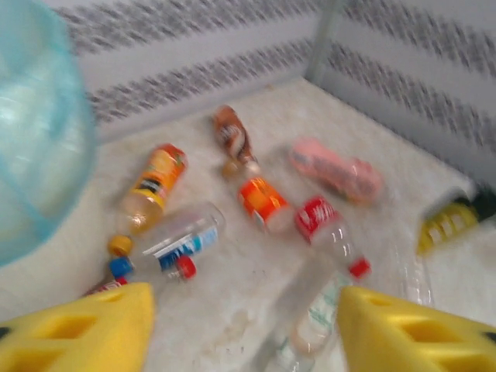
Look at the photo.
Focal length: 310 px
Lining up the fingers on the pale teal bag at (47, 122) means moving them 0.133 m to the left and 0.023 m up.
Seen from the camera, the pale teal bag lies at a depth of 0.203 m.
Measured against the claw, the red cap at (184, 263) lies left.
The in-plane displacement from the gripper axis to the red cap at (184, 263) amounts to 0.077 m to the left and 0.187 m down.
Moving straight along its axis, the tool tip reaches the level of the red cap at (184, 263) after 0.240 m.
